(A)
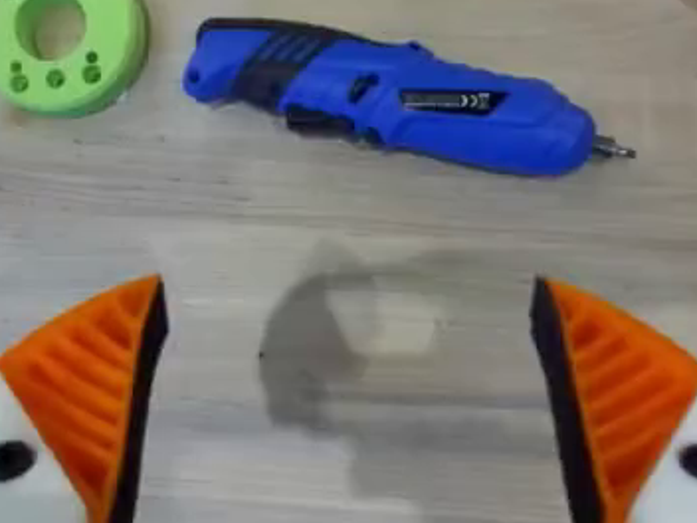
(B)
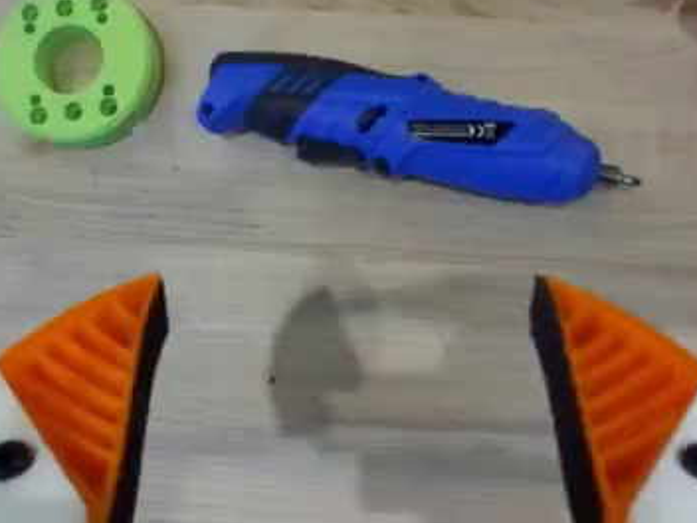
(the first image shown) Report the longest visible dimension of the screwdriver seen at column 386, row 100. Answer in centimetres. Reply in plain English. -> It measures roughly 21.8 cm.
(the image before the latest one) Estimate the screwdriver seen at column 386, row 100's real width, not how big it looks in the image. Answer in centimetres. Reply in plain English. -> Roughly 5.2 cm.
